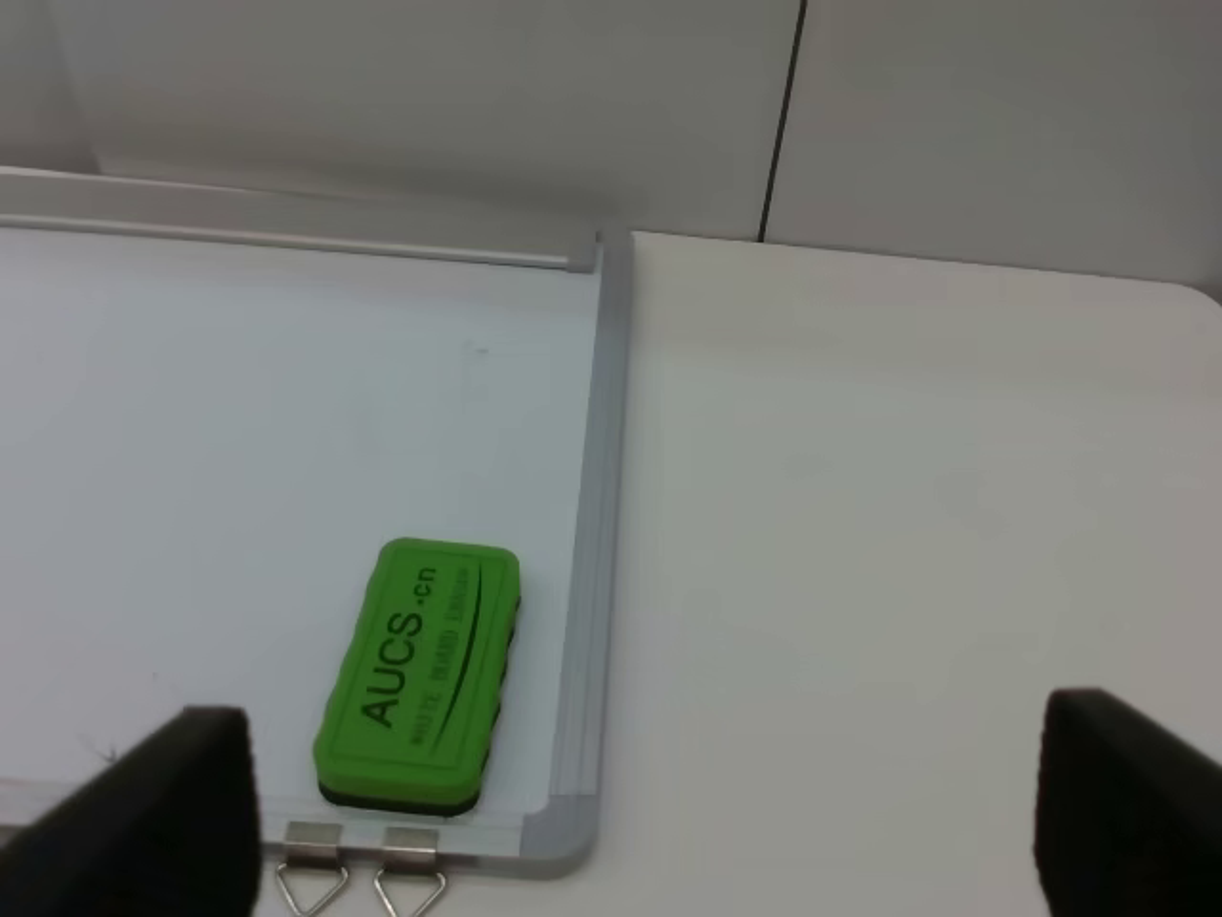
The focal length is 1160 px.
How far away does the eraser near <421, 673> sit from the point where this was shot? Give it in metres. 0.423
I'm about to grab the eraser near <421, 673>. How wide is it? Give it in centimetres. 5.9
